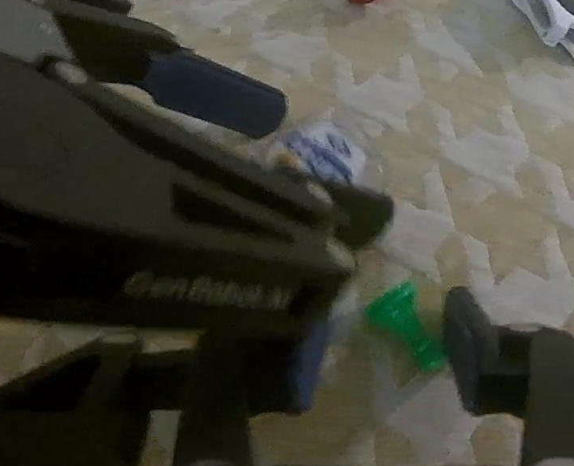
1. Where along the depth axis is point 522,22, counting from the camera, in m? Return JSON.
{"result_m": 0.229}
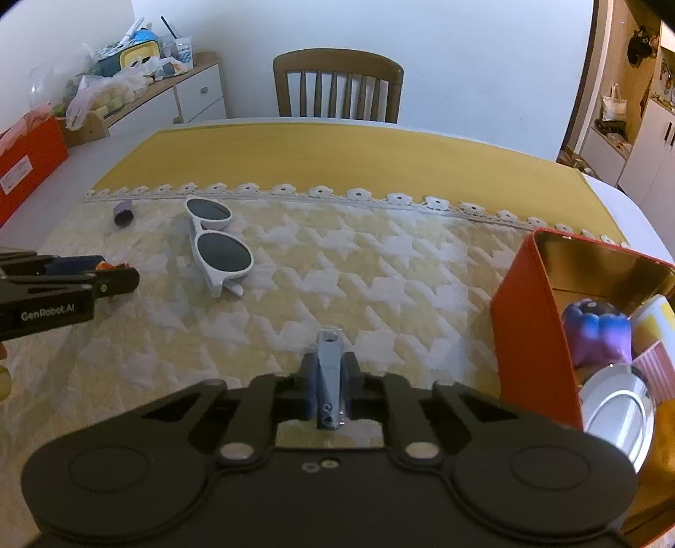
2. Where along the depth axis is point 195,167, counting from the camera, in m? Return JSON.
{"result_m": 0.315}
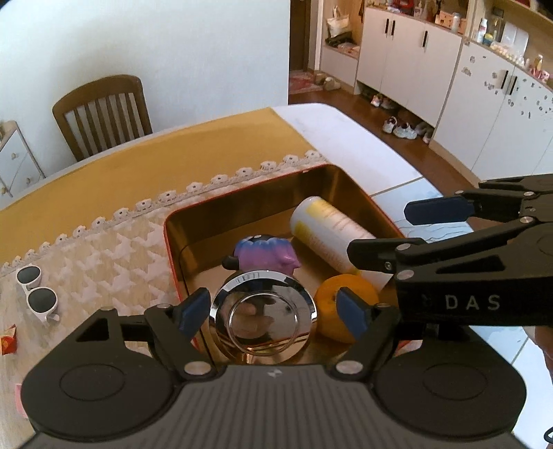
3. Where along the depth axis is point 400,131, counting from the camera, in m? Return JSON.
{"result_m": 1.713}
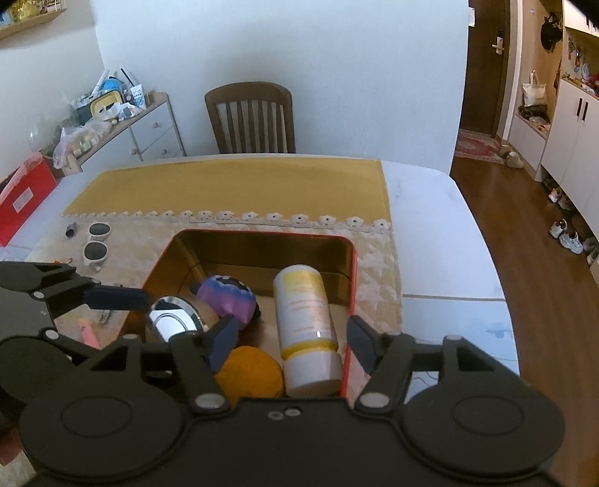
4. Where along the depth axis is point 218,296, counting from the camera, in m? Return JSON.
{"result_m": 0.216}
